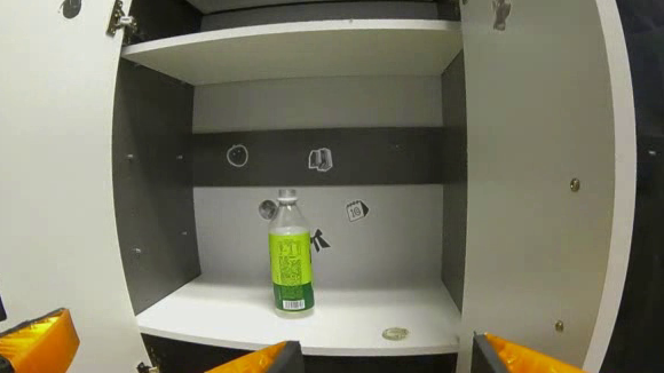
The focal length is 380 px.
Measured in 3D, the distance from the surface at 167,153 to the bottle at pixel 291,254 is 311 mm.
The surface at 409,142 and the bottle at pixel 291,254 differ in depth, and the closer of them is the bottle at pixel 291,254.
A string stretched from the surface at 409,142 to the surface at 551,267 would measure 536 mm.
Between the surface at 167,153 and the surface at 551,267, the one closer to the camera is the surface at 551,267.
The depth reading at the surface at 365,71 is 658 mm.
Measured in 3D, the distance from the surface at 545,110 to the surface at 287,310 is 484 mm.
